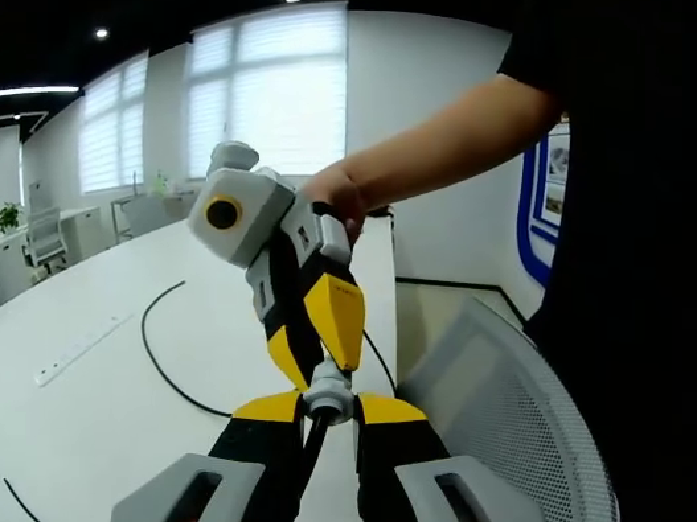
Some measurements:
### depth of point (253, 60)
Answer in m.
Point (253, 60) sits about 2.123 m away.

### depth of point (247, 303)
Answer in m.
Point (247, 303) sits about 0.608 m away.

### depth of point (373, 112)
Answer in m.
Point (373, 112) sits about 2.173 m away.

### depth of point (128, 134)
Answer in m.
Point (128, 134) sits about 2.533 m away.

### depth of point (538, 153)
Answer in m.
Point (538, 153) sits about 1.650 m away.

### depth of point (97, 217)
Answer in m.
Point (97, 217) sits about 2.399 m away.

